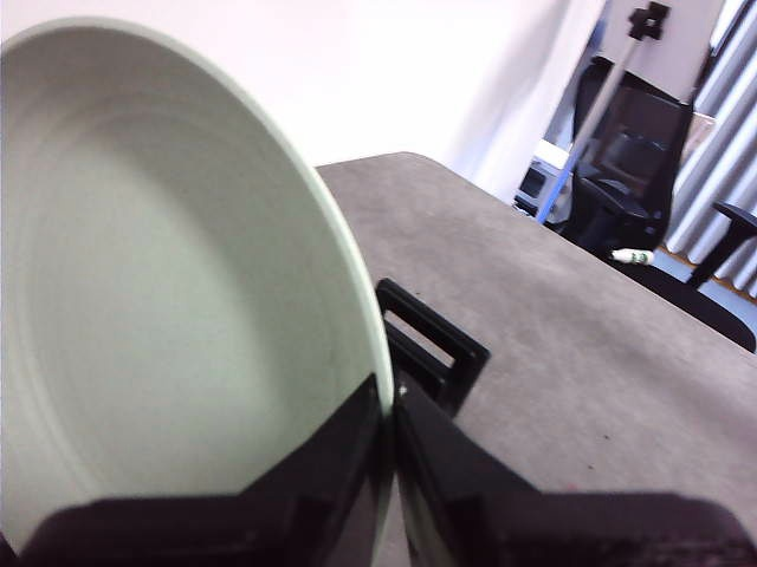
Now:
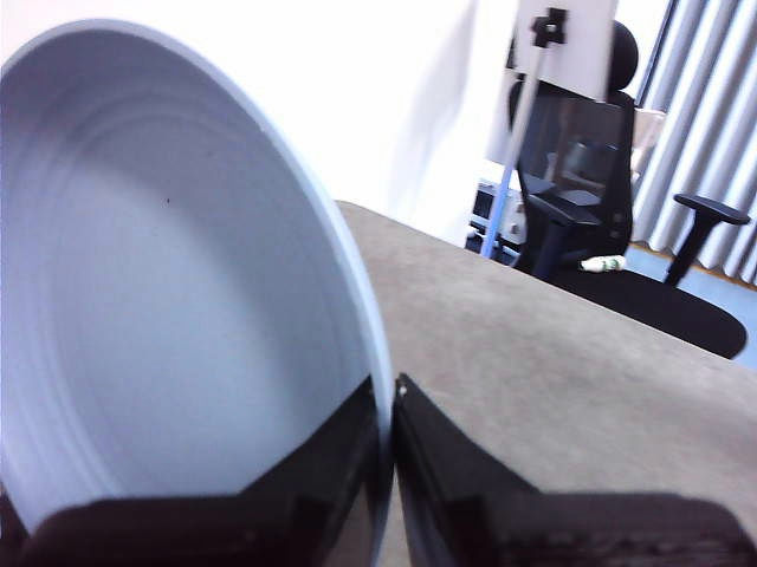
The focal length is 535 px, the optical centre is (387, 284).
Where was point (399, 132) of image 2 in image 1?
[480, 97]
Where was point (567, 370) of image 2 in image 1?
[628, 345]
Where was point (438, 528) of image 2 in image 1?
on the gripper
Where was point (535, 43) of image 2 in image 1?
[630, 33]
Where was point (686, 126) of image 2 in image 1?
[729, 136]
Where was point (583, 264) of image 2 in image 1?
[614, 253]
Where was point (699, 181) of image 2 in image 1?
[730, 191]
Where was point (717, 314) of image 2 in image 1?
[732, 322]
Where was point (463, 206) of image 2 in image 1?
[514, 178]
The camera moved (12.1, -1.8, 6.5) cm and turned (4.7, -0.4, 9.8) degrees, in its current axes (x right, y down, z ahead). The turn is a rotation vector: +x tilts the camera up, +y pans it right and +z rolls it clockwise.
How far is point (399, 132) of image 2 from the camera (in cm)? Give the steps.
Match in image 1: (480, 97)
Lens distortion: small
Corrected for the turn = (480, 97) rotated by (-4.7, 0.4, -9.8) degrees = (453, 132)
Parallax in x = 453 - 399 = 54 px
Pixels from centre = 453 - 387 = 66 px
Depth = (focal length * move right - pixels from centre * move ahead) / parallax = (535 * 12.1 - 66 * 6.5) / 54 = (6473.5 - 429) / 54 = 6044.5 / 54 = 111.9 cm
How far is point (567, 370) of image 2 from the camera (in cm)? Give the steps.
Match in image 1: (628, 345)
Lens distortion: small
Corrected for the turn = (628, 345) rotated by (-4.7, 0.4, -9.8) degrees = (646, 347)
Parallax in x = 646 - 567 = 79 px
Pixels from centre = 646 - 387 = 259 px
Depth = (focal length * move right - pixels from centre * move ahead) / parallax = (535 * 12.1 - 259 * 6.5) / 79 = (6473.5 - 1683.5) / 79 = 4790 / 79 = 60.6 cm
